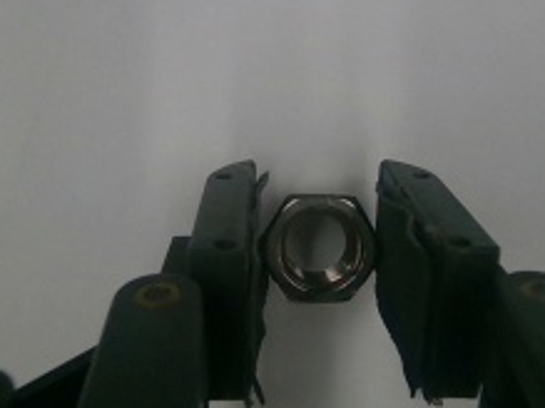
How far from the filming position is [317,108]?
0.112m

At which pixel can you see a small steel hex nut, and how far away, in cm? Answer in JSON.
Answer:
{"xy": [317, 245], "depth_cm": 10.6}

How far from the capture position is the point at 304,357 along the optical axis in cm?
11.8

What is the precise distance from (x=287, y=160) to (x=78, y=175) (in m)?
0.044

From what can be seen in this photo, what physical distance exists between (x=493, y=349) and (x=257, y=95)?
0.069 m

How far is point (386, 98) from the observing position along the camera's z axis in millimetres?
112

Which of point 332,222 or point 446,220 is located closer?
point 446,220

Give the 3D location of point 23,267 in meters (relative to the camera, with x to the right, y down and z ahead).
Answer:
(-0.053, 0.013, 0.116)

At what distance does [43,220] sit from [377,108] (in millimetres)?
74

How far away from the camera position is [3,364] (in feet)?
0.387

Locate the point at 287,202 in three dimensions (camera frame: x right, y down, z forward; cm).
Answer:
(0.3, 0.0, 9.2)

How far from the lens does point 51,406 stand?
5.7 centimetres

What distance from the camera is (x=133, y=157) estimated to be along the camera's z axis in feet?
0.371

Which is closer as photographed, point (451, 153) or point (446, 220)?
point (446, 220)

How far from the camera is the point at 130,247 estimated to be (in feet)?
0.378

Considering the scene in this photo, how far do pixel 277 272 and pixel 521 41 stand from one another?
0.071m

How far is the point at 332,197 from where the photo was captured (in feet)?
0.305

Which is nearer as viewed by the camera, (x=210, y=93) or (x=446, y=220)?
(x=446, y=220)
